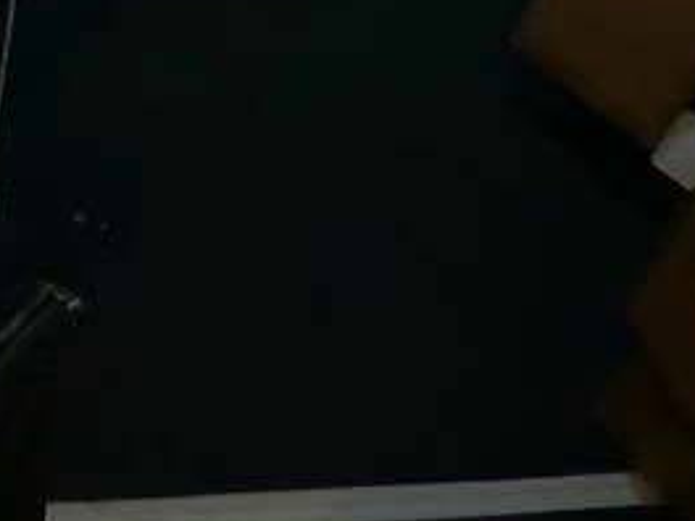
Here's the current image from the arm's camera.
**What distance is there between the spot at (383, 485) and the spot at (456, 498)? I need it in centimeters. Reply in plain English.**
My estimate is 6.8 centimetres.

**What distance is there between the spot at (182, 514) and the spot at (525, 519)? I need it in centimeters. Reply in plain English.**
My estimate is 30.8 centimetres.

**What distance is there between the spot at (522, 477) and the spot at (693, 453)? I need it in centimeters. Reply in plain English.**
My estimate is 15.9 centimetres.

**How far away from the viewer does the spot at (525, 519) sit? I need it in centimeters. Reply in plain English.**
Roughly 101.1 centimetres from the viewpoint.

**The spot at (383, 485): less than 40 centimetres from camera?**
No

**Say whether the spot at (522, 477) is located less than 210 centimetres from the camera that shot this.**
Yes

